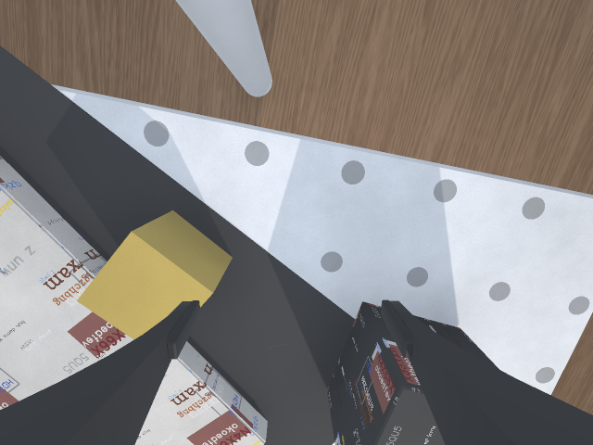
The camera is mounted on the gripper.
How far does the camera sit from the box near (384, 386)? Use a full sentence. Looking through the camera, the box near (384, 386) is about 0.123 m away.
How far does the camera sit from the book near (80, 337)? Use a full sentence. Looking through the camera, the book near (80, 337) is about 0.160 m away.
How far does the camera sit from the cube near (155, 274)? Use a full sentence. Looking through the camera, the cube near (155, 274) is about 0.122 m away.
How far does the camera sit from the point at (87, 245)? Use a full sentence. Looking through the camera, the point at (87, 245) is about 0.160 m away.
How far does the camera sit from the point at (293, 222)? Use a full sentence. Looking through the camera, the point at (293, 222) is about 0.161 m away.
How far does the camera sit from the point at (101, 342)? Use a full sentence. Looking through the camera, the point at (101, 342) is about 0.161 m away.
